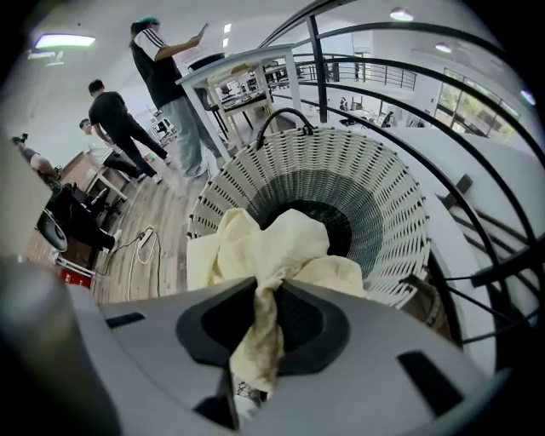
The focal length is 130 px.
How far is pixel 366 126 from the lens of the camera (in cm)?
52.6

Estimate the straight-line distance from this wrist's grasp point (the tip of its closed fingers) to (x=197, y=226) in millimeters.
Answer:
167

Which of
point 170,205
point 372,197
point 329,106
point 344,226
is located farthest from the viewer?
point 170,205

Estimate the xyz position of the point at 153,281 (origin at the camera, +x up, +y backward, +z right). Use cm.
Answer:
(-41.8, -63.2, -73.1)

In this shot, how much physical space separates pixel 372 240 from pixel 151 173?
2281 mm

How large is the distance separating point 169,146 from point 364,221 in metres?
4.032

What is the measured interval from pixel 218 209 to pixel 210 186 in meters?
0.052

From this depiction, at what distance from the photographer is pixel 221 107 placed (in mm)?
726

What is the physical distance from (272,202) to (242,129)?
5.338 feet

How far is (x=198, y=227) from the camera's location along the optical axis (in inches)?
8.74

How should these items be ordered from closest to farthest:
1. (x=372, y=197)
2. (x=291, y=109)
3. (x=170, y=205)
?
1. (x=291, y=109)
2. (x=372, y=197)
3. (x=170, y=205)

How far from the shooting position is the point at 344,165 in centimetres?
30.3

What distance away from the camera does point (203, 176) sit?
110.2 cm

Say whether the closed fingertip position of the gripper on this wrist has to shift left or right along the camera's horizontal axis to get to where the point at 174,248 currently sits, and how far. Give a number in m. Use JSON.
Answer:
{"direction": "left", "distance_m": 0.597}

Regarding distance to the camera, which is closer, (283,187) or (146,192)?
(283,187)

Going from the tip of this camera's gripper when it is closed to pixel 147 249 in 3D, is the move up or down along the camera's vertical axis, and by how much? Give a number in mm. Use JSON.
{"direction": "down", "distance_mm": 197}

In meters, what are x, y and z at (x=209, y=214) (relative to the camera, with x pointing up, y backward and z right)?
(0.007, -0.252, -0.116)

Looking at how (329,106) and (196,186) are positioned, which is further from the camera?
(196,186)

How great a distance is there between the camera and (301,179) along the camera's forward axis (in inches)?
15.45

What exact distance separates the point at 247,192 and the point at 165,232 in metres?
0.895

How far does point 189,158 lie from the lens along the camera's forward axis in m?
1.036

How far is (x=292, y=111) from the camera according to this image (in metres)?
0.225

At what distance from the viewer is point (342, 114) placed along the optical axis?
2.119ft

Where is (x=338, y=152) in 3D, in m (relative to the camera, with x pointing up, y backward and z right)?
(0.167, -0.284, 0.188)

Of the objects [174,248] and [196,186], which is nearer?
[174,248]

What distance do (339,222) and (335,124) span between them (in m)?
0.949

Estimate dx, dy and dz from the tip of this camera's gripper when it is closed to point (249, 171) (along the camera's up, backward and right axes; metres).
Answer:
(0.167, -0.200, -0.033)
